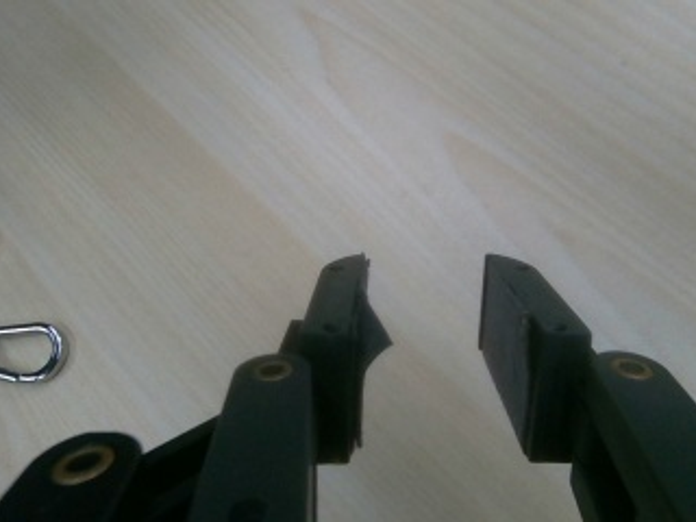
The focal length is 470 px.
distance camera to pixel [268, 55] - 0.196 m
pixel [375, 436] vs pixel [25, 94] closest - Pixel [375, 436]
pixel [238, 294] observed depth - 0.173 m
